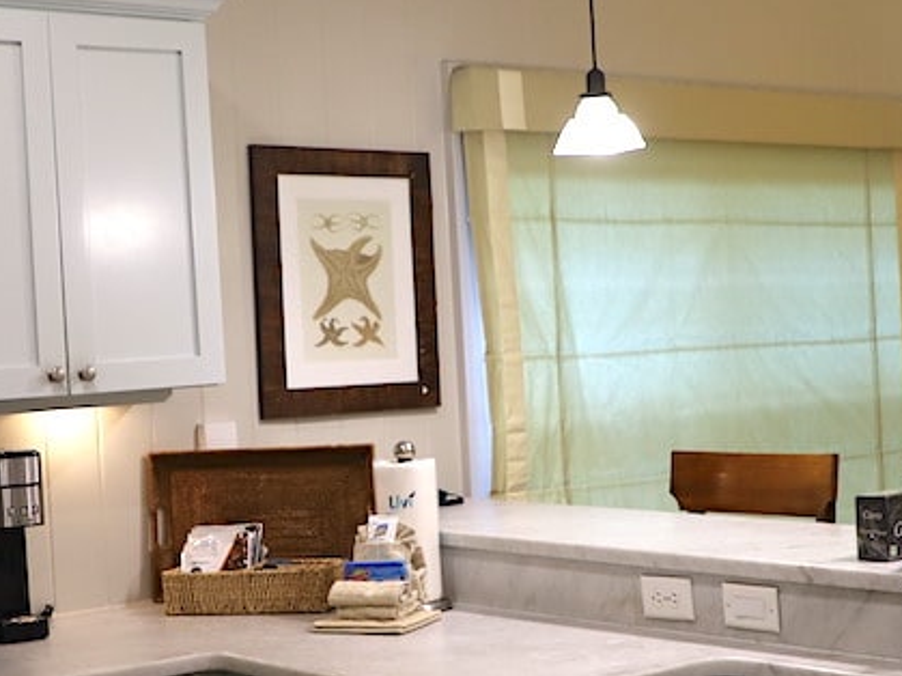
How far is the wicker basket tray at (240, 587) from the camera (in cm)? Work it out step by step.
Opposite edges: (160, 593), (334, 584)
Real size ≈ 34.8 cm
Size in the image = √((334 - 160)² + (593 - 584)²) = 174 px
Focal length ≈ 1740 px
Depth = focal length · real size / size in the image = 1740 · 34.8 / 174 = 348.0 cm
